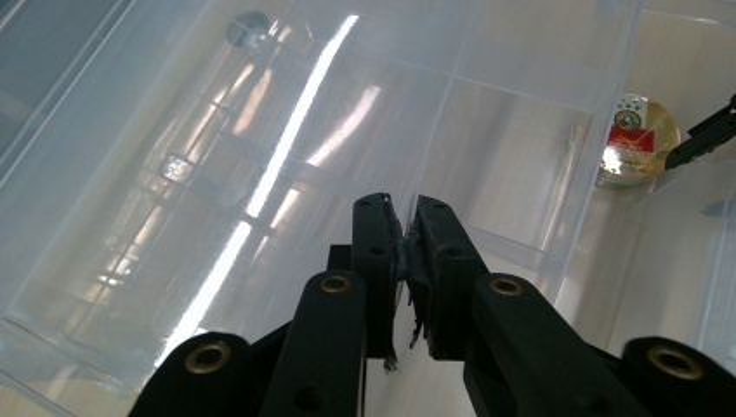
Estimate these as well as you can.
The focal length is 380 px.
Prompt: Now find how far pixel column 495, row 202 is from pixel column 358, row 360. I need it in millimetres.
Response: I'd say 269 millimetres.

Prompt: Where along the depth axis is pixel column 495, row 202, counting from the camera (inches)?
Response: The depth is 11.9 inches.

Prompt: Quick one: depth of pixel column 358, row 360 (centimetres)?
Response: Depth: 5.6 centimetres.

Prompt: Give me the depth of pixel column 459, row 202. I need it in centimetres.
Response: About 30.7 centimetres from the camera.

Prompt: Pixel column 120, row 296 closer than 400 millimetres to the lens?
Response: Yes.

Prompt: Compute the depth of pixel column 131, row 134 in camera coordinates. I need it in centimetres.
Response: Depth: 38.3 centimetres.

